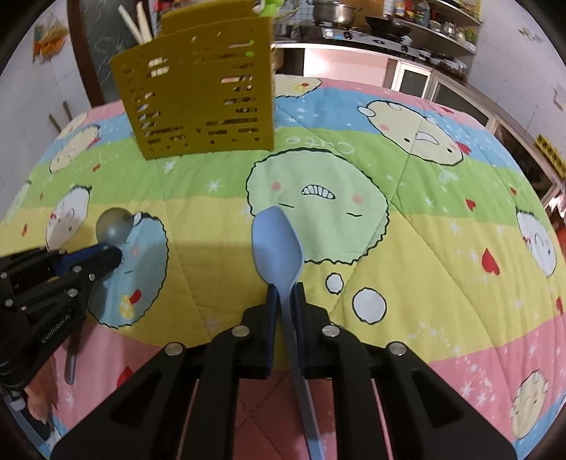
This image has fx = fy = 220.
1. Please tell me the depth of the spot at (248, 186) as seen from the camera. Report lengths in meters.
approximately 0.170 m
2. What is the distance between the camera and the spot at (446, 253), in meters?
approximately 0.134 m
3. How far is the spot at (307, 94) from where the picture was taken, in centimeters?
approximately 27.3 cm
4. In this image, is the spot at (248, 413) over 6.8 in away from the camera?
no
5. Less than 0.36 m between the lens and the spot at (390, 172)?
yes
